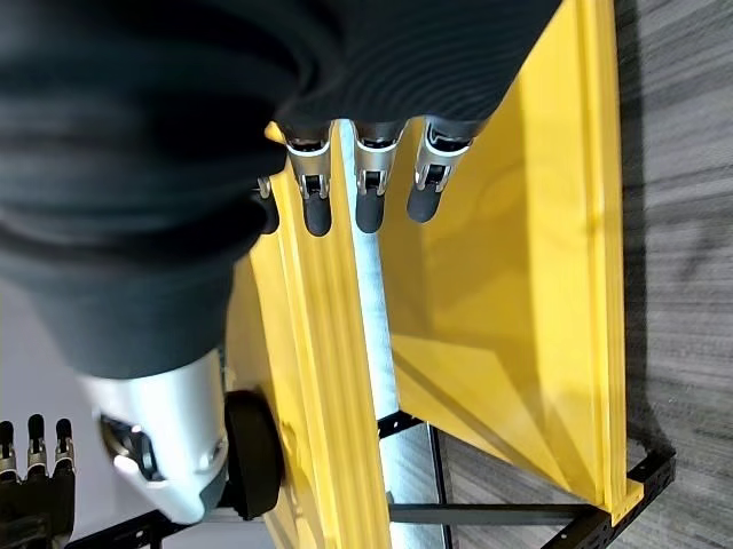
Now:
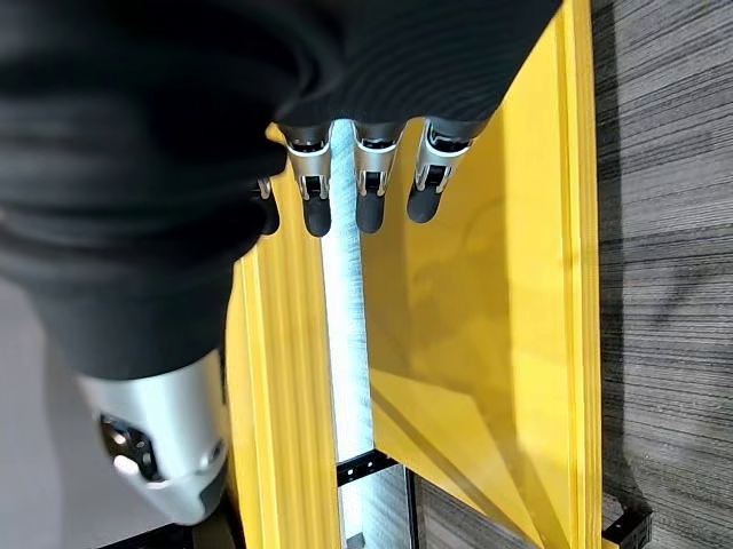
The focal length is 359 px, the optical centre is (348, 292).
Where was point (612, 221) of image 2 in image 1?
[634, 165]
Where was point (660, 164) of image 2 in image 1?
[682, 99]
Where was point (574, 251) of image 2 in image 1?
[595, 196]
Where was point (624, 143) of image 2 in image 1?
[646, 81]
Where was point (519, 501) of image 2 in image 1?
[544, 447]
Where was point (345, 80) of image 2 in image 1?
on the gripper
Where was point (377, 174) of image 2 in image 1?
on the gripper
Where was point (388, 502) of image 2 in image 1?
[414, 461]
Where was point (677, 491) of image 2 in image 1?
[700, 431]
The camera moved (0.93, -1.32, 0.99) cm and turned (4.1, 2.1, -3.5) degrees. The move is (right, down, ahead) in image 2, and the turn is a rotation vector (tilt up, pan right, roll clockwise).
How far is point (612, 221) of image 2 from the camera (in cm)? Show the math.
Same point in image 1: (634, 165)
Lens distortion: small
With the camera's turn undone = (634, 165) rotated by (-4.1, -2.1, 3.5) degrees = (614, 213)
Disparity in y = 213 - 221 = -8 px, too small to triangulate
Estimated depth: about 51.0 cm
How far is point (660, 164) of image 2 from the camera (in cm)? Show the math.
Same point in image 1: (682, 99)
Lens distortion: small
With the camera's turn undone = (682, 99) rotated by (-4.1, -2.1, 3.5) degrees = (658, 155)
Disparity in y = 155 - 164 = -9 px, too small to triangulate
Estimated depth: about 45.7 cm
